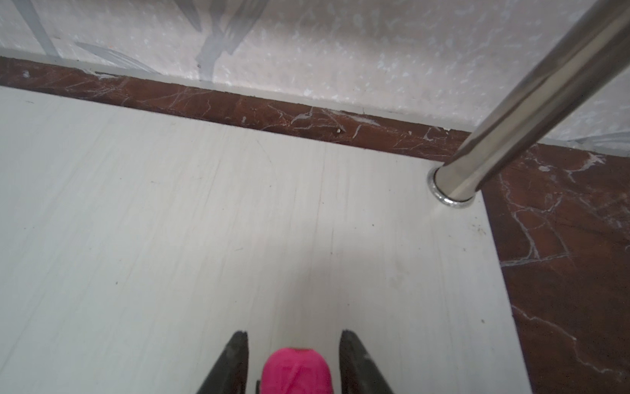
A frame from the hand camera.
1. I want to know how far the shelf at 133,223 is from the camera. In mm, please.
136
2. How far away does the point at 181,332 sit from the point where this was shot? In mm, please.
114
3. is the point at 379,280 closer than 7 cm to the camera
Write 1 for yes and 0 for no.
0
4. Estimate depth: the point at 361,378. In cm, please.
7.1
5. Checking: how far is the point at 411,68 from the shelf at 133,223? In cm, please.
30.1
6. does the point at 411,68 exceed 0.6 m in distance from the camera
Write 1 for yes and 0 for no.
0
